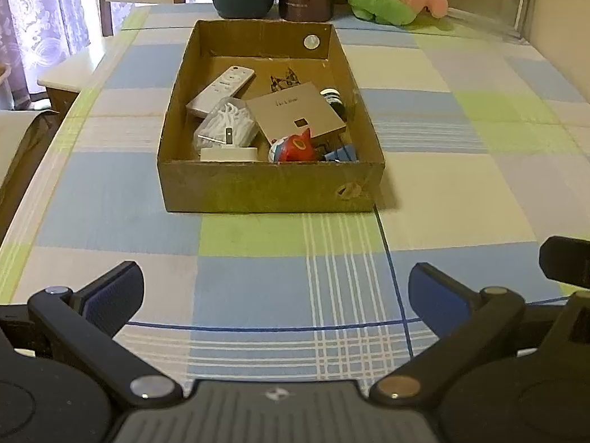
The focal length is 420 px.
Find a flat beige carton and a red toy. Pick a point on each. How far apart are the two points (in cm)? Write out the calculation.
Flat beige carton: pixel (296, 116), depth ~ 46.4 cm
Red toy: pixel (293, 150), depth ~ 38.8 cm
Gap across the image ~ 4.0 cm
Depth gap = 46.4 - 38.8 = 7.6 cm
Distance = sqrt(gap across the image**2 + depth gap**2) = sqrt(4.0**2 + 7.6**2) = 8.6 cm
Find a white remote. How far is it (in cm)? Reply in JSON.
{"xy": [221, 85], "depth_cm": 55.6}
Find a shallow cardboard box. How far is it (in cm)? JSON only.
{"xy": [266, 189], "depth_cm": 39.3}
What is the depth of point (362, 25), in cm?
77.3
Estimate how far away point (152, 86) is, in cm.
58.5
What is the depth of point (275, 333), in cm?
31.6
